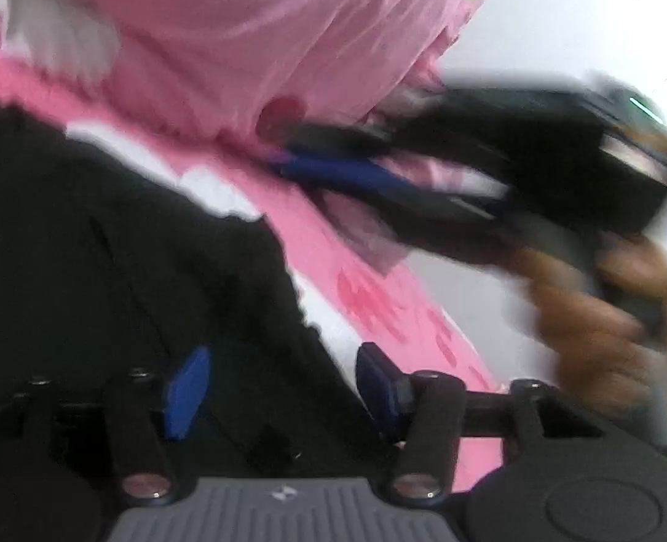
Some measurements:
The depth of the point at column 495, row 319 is 129.1 cm.
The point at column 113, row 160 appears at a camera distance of 20.6 cm.
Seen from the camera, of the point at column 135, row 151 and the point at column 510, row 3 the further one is the point at column 510, row 3.
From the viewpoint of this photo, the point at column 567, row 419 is 8.1 cm away.
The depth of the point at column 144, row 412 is 7.9 cm.
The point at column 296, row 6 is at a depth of 25.4 cm.
